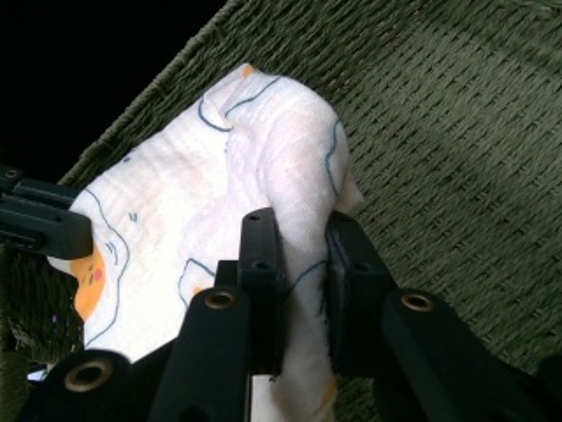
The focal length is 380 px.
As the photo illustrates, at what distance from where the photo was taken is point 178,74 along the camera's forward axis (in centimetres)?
24.3

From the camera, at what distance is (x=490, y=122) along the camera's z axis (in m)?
0.23

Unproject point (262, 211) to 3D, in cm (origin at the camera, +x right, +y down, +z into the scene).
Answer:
(-0.5, 0.0, 9.6)

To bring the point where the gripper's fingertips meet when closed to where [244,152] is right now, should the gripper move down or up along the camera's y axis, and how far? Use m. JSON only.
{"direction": "up", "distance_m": 0.026}

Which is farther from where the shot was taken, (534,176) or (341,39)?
(341,39)

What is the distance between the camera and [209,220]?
0.392ft

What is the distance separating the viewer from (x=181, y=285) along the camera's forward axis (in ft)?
0.38

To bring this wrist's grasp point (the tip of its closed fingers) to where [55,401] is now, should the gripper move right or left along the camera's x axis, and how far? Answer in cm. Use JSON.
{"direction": "left", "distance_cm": 3.1}

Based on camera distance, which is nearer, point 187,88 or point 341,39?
point 187,88

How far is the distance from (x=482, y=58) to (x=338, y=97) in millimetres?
99

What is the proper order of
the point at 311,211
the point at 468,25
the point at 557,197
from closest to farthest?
the point at 311,211
the point at 557,197
the point at 468,25

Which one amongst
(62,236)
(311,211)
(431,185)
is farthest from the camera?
(431,185)

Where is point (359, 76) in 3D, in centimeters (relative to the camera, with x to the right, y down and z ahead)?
(6.0, -10.4, 29.9)

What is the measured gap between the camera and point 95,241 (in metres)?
0.16

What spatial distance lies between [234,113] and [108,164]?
160 mm

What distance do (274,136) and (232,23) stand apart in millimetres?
175

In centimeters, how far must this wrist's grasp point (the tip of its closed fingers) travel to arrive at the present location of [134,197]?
7.0

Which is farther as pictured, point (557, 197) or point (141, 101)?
point (141, 101)

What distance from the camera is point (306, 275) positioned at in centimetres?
8.6

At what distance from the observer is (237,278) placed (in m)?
0.08

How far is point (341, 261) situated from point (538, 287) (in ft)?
0.50

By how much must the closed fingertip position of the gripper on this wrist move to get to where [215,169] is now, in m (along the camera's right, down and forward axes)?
(-0.025, -0.023, 0.023)

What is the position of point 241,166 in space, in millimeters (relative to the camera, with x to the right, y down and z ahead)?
(-12, -14, 116)

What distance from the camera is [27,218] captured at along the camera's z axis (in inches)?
6.07

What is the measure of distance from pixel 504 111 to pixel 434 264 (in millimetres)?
99

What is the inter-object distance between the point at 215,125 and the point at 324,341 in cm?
9.3

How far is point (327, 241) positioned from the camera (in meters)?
0.09
